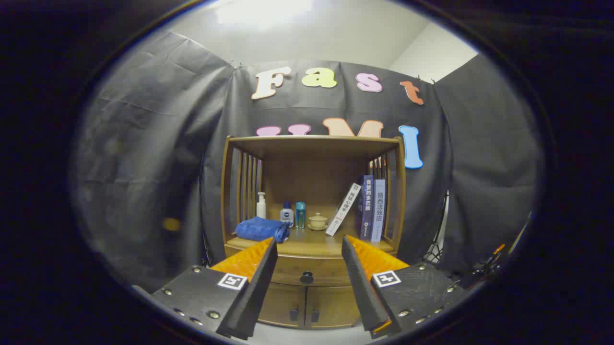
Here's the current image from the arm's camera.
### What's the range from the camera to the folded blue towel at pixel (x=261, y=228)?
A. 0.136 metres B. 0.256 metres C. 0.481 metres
C.

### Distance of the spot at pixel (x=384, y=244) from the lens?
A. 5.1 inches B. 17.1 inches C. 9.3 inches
B.

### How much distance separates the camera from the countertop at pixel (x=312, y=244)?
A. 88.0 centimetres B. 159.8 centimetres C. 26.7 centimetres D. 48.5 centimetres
D.

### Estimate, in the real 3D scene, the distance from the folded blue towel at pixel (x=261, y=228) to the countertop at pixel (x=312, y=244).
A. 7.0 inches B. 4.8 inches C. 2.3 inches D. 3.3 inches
A.

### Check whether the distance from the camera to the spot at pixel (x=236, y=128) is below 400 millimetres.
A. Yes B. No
B.

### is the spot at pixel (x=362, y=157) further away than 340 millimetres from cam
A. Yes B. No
A.

